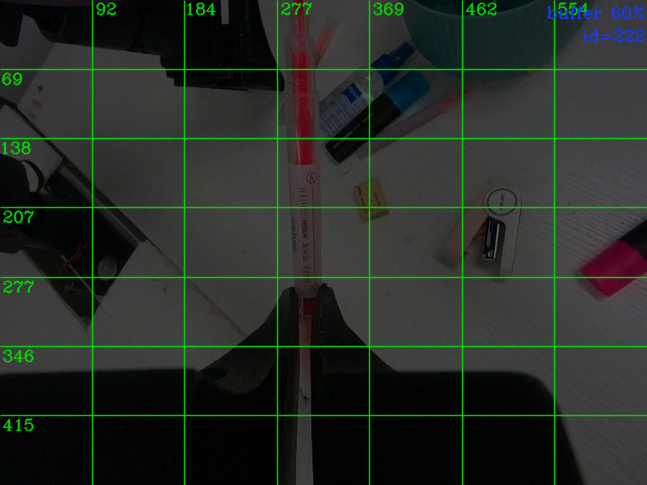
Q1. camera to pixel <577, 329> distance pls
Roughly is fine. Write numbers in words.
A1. two hundred eighty-three millimetres

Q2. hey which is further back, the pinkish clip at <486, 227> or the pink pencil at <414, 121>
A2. the pink pencil

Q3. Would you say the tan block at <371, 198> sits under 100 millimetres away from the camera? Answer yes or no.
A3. no

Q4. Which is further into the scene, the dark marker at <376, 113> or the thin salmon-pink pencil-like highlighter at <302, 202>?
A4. the dark marker

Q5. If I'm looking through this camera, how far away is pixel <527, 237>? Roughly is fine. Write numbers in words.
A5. three hundred seven millimetres

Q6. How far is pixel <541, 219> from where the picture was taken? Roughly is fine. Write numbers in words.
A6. three hundred five millimetres

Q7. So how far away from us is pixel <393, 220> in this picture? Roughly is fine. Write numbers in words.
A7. three hundred forty-nine millimetres

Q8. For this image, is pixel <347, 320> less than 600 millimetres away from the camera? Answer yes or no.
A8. yes

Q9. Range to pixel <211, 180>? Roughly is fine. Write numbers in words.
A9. four hundred thirty-four millimetres

